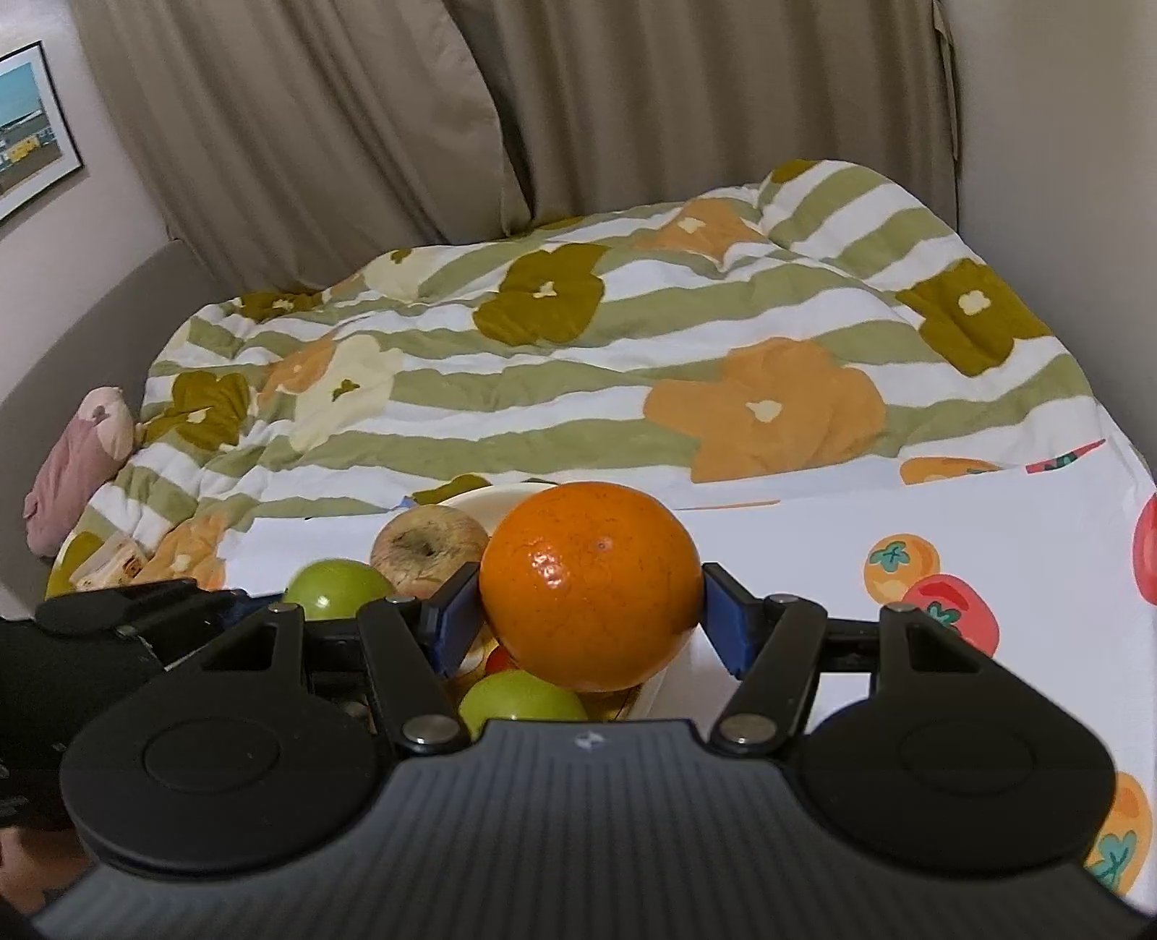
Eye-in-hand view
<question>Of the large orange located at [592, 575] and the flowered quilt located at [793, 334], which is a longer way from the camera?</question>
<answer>Of the two, the large orange located at [592, 575] and the flowered quilt located at [793, 334], the farther is the flowered quilt.</answer>
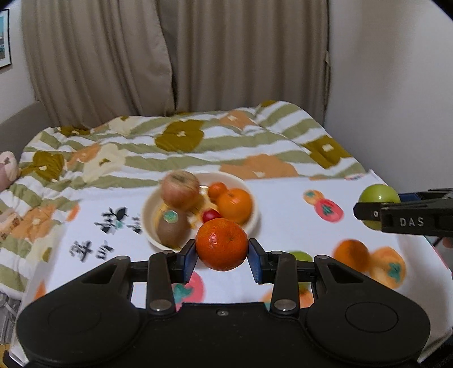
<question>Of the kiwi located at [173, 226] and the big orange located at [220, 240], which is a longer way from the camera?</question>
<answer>Of the two, the kiwi located at [173, 226] and the big orange located at [220, 240], the farther is the kiwi.</answer>
